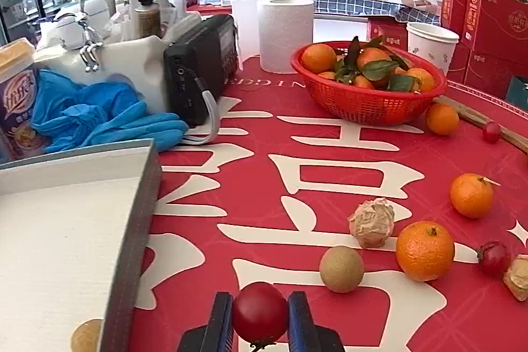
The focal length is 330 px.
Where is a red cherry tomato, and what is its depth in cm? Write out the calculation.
Location: (259, 318)
Edges: (241, 288), (277, 340)
Span in pixels = sqrt((277 - 241)^2 + (340 - 288)^2) = 63 px
Real span ≈ 2.2 cm
Depth = focal length * real span / span in pixels = 330 * 2.2 / 63 = 11.5 cm
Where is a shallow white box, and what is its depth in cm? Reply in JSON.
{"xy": [128, 229], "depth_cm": 18.1}
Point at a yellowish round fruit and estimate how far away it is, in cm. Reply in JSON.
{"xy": [87, 342], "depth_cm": 14.1}
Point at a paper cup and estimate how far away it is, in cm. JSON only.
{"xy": [431, 47], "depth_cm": 32.2}
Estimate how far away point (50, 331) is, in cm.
16.7
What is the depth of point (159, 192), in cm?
25.5
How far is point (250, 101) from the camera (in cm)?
35.5
